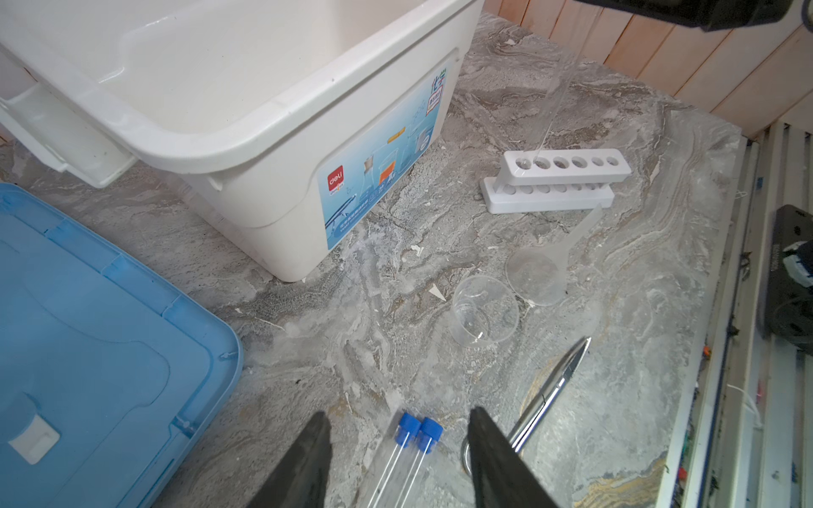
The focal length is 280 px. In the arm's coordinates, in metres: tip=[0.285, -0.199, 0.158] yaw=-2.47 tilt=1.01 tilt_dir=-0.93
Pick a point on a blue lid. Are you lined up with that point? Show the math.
Blue lid: at (407, 426)
Where the gripper would land, going straight down: (387, 438)
Gap right in the image ≈ 0.015 m
Gap up in the image ≈ 0.007 m
Image right, in the arm's axes = (cos(yaw), sin(yaw)) = (cos(-2.47), sin(-2.47)) = (-0.783, -0.622)
Image up, in the arm's axes = (-sin(yaw), cos(yaw)) = (0.622, -0.783)
Move = gap right * image right + gap up * image up = 0.015 * (-0.783, -0.622) + 0.007 * (0.622, -0.783) = (-0.007, -0.015) m
Goal = tip + move = (0.285, -0.199) + (-0.007, -0.015) = (0.278, -0.214) m
Distance to move = sqrt((-0.007)^2 + (-0.015)^2) = 0.017 m
Lined up (within 0.02 m)? 0.017 < 0.02, so yes
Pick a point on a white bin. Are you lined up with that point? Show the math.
White bin: at (283, 101)
Where the gripper would land, going straight down: (387, 438)
Gap right in the image ≈ -0.051 m
Gap up in the image ≈ 0.119 m
Image right, in the arm's axes = (cos(yaw), sin(yaw)) = (cos(-2.47), sin(-2.47)) = (-0.783, -0.622)
Image up, in the arm's axes = (-sin(yaw), cos(yaw)) = (0.622, -0.783)
Move = gap right * image right + gap up * image up = -0.051 * (-0.783, -0.622) + 0.119 * (0.622, -0.783) = (0.114, -0.061) m
Goal = tip + move = (0.285, -0.199) + (0.114, -0.061) = (0.399, -0.260) m
Distance to move = sqrt(0.114^2 + (-0.061)^2) = 0.129 m
Lined up (within 0.02 m)? 0.129 >= 0.02, so no
